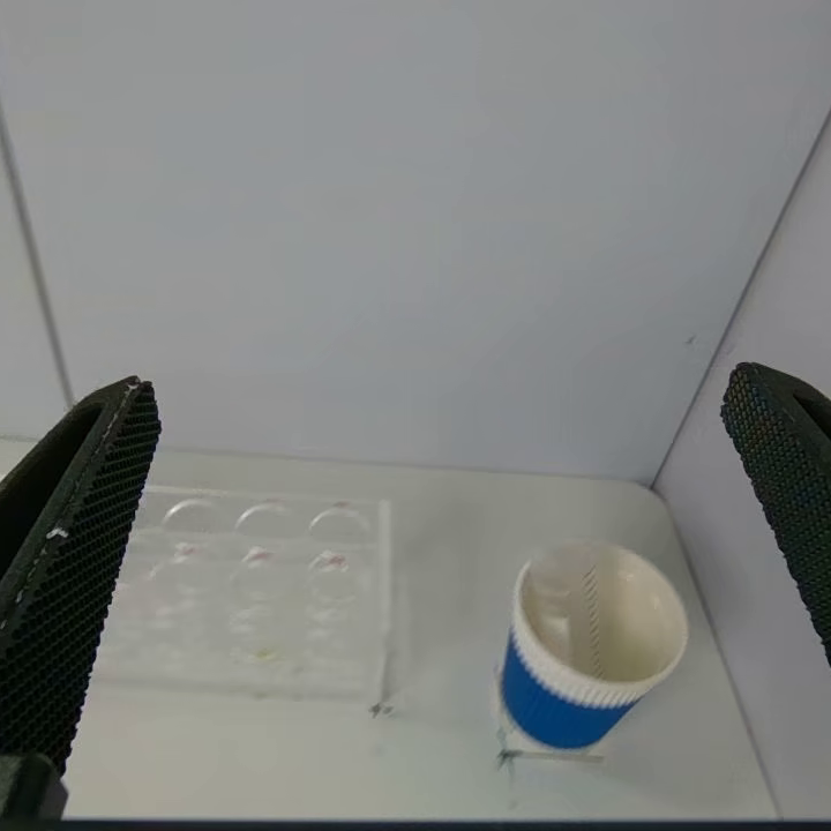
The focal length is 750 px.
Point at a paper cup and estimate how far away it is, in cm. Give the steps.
Pixel: (594, 648)
Endpoints: (505, 706), (654, 566)
Apparent size = √((654 - 505)² + (706 - 566)²) = 204 px
Real size ≈ 10.0 cm
Depth = focal length × real size / apparent size = 750 × 10.0 / 204 = 36.8 cm
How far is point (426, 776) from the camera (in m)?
0.365
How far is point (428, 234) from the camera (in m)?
0.404
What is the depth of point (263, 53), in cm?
34.3
